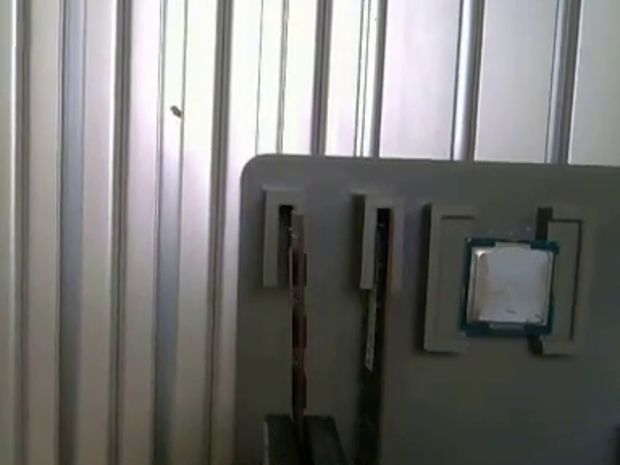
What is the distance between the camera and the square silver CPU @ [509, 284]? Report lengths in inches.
About 10 inches from the camera.

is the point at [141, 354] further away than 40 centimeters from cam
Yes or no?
no

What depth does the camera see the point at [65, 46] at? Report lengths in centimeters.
About 25 centimeters from the camera.

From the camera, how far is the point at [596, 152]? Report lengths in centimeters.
Somewhere near 27 centimeters.

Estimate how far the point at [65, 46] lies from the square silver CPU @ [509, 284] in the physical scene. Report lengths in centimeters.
About 20 centimeters, straight-line.

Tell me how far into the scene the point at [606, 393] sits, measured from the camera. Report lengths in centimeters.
That's 27 centimeters.

